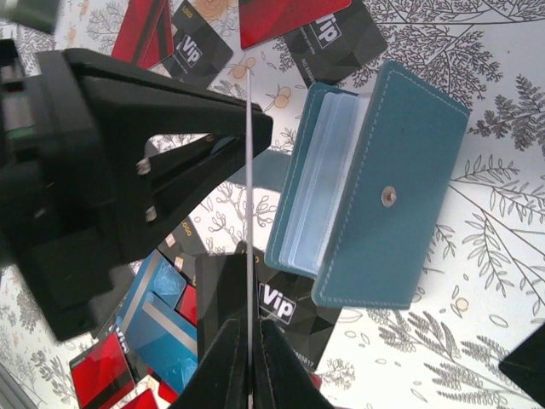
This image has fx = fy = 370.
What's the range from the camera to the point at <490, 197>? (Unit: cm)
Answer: ~19.0 centimetres.
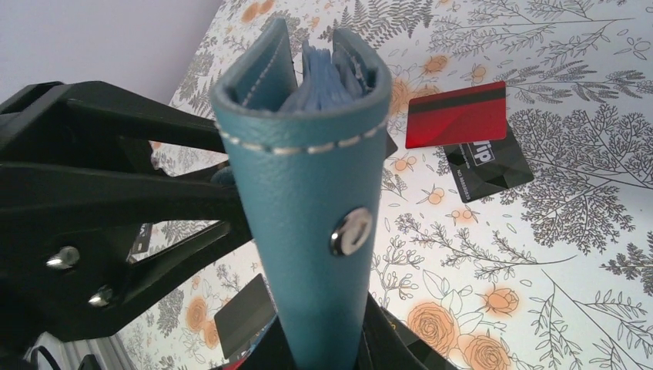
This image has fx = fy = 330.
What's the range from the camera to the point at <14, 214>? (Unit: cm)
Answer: ~8.4 centimetres.
